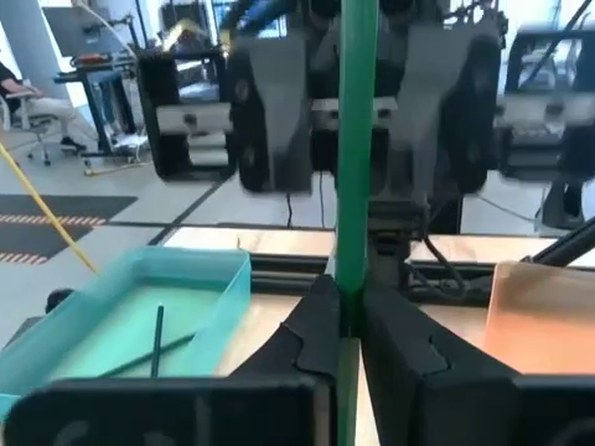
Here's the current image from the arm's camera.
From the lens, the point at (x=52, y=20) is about 390.9 centimetres away.
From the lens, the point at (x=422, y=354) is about 6.4 centimetres away.
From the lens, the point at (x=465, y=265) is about 51.8 centimetres away.
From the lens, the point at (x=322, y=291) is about 9.4 centimetres away.
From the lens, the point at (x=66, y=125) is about 456.6 centimetres away.
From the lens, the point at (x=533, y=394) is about 3.4 centimetres away.
